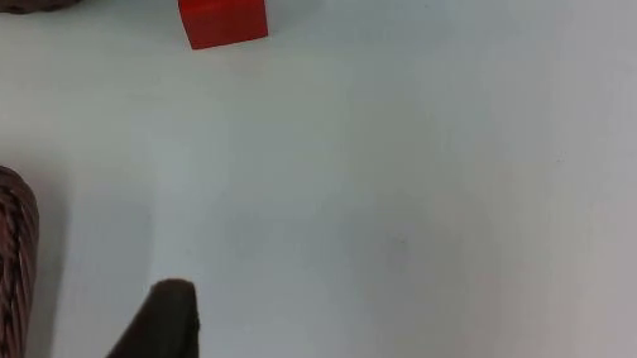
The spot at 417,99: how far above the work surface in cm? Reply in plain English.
Its height is 0.0 cm.
